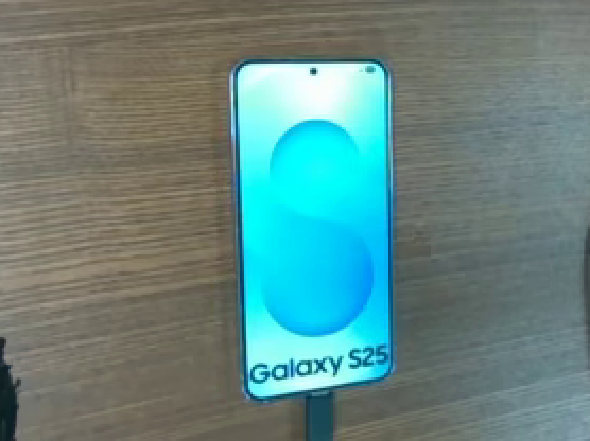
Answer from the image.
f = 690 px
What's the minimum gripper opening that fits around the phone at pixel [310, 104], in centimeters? Looks like 6.8 cm.
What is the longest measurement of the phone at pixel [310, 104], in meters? About 0.143 m.
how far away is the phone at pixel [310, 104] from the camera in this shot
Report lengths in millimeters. Around 295 mm.
